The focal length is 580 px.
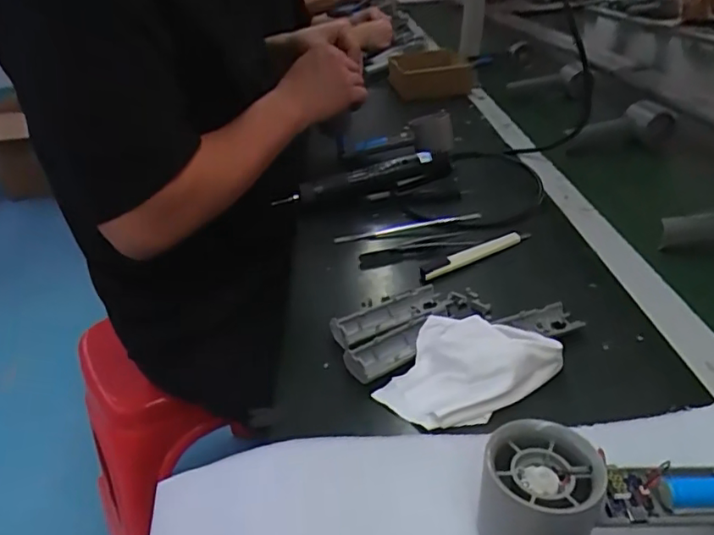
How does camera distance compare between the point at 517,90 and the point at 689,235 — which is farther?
the point at 517,90

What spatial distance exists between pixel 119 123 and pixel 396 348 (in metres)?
0.368

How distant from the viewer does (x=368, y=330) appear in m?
0.475

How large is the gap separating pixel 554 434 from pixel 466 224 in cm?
36.5

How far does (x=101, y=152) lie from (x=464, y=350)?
449 mm

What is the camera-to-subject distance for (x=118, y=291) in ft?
2.530

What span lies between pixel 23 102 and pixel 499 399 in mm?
551

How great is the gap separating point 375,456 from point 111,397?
24.74 inches

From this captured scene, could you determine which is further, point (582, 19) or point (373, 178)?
point (582, 19)

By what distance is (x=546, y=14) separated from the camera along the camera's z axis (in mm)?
2625

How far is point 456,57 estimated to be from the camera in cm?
118.5

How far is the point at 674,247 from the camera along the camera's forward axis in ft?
1.912

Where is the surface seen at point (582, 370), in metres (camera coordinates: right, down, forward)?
(0.170, 0.078, 0.435)

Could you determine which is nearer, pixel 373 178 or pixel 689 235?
pixel 689 235

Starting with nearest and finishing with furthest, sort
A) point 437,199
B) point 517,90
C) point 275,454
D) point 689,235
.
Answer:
point 275,454 → point 689,235 → point 437,199 → point 517,90

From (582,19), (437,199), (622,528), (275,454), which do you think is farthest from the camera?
(582,19)

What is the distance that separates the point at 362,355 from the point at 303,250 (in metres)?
0.306

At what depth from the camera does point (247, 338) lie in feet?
2.650

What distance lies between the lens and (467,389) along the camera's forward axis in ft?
1.318

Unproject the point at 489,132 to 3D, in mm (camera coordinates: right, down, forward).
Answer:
(209, -213, 909)

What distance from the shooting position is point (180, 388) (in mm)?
873

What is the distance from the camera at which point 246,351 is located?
0.822 meters

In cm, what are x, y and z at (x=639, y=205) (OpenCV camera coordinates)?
(43.7, -9.6, 88.8)
